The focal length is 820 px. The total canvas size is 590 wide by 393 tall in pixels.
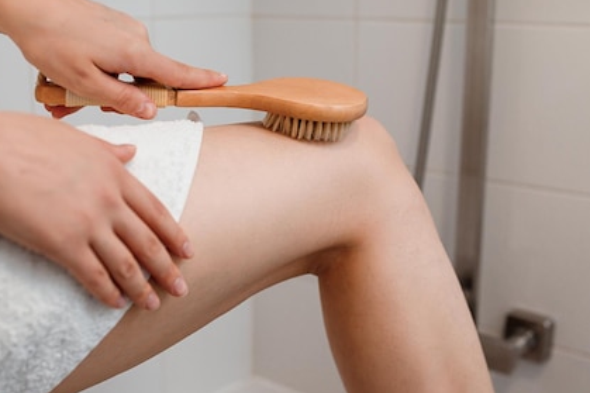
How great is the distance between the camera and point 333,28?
4.00 feet

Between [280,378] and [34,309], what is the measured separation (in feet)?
3.18

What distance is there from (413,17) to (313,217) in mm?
631

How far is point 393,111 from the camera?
118 centimetres

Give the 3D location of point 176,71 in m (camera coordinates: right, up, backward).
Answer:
(-0.09, 0.10, -0.63)

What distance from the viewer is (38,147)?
449 millimetres

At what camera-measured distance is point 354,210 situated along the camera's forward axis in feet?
1.97

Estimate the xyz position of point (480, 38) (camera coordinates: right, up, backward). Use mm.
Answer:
(227, 193, -1013)

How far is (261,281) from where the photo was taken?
1.97 ft

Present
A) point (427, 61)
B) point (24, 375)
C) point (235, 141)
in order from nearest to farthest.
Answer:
point (24, 375), point (235, 141), point (427, 61)

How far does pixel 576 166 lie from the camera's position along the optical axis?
40.2 inches

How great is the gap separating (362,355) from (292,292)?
71 cm

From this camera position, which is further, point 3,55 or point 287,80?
point 3,55

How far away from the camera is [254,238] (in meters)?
0.55

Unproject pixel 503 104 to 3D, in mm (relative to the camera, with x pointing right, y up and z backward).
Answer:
(266, 117, -1065)

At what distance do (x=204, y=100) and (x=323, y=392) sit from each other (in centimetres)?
82

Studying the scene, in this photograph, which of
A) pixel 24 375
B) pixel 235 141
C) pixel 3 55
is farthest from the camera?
pixel 3 55

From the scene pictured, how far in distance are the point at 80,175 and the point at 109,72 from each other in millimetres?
226

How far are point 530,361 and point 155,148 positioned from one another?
0.74m

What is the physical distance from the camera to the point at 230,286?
0.56 meters

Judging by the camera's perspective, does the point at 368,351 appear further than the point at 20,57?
No

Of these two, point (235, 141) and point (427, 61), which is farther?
point (427, 61)

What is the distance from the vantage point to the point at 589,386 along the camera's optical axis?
106 centimetres
